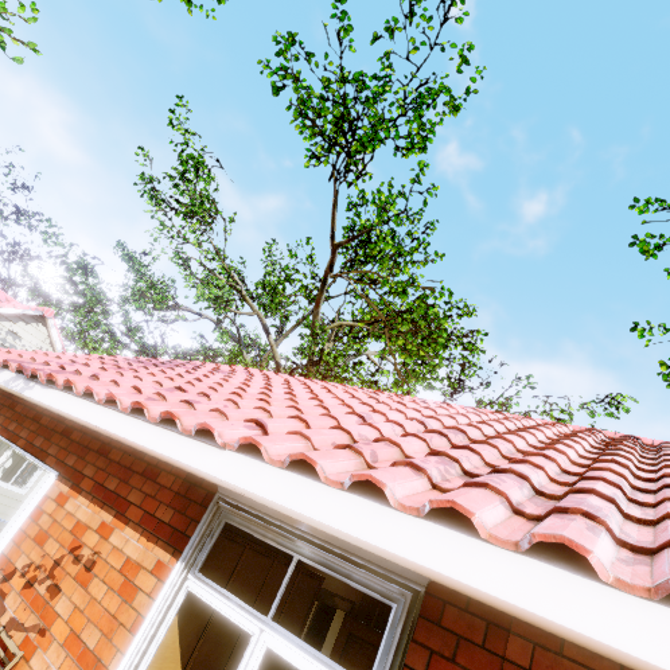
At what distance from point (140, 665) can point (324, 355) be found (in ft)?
36.6

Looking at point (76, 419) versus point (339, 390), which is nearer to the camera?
point (76, 419)

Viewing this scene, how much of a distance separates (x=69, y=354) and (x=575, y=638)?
9.33 m

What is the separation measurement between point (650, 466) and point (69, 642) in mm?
5654

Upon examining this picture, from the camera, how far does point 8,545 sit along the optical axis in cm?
476

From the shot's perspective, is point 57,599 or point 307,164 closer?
point 57,599

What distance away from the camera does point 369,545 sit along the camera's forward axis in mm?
2460

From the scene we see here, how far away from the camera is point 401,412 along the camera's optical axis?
570cm

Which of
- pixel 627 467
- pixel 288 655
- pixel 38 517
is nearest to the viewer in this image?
pixel 288 655

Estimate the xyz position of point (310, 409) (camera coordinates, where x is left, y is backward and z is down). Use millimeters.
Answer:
(278, -4947, 863)

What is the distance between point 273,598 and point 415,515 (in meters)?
3.02

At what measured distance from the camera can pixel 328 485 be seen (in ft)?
8.71

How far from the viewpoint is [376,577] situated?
9.05ft

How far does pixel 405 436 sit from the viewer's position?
158 inches

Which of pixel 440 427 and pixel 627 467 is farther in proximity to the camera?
pixel 440 427

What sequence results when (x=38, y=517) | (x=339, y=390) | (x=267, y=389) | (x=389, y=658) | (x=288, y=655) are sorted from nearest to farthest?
(x=389, y=658), (x=288, y=655), (x=38, y=517), (x=267, y=389), (x=339, y=390)

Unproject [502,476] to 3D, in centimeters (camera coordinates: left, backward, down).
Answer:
(-109, -278, 93)

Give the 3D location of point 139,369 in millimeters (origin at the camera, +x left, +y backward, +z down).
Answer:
(3161, -7078, 567)

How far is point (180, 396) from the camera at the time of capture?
15.7 ft

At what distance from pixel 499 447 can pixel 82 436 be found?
4851mm

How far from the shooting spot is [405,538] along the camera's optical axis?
223cm

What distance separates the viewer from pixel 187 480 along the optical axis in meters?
4.10

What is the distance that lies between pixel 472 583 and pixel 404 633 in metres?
0.85
